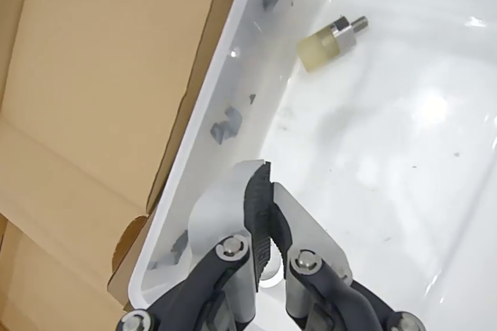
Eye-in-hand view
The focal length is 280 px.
For a 0.04 metres opening, is the cream-and-metal threaded stud at column 331, row 42 narrow enough?
Yes
Estimate the actual length of the cream-and-metal threaded stud at column 331, row 42. [m] A rough figure will do.
0.06
